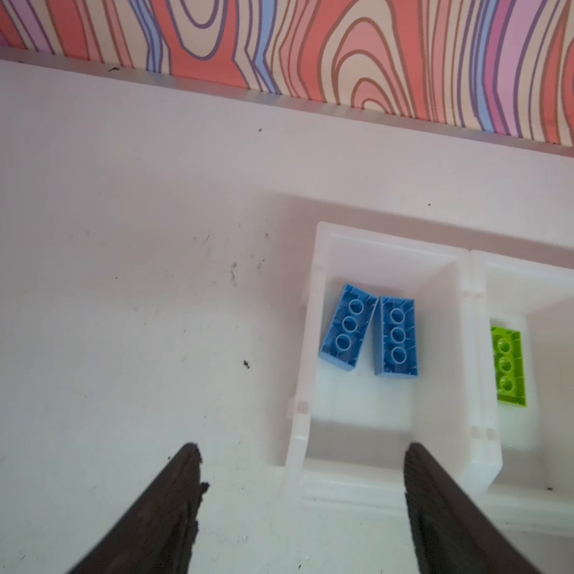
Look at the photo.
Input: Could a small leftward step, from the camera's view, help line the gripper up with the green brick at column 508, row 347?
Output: no
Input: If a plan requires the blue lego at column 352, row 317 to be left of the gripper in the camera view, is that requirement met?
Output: no
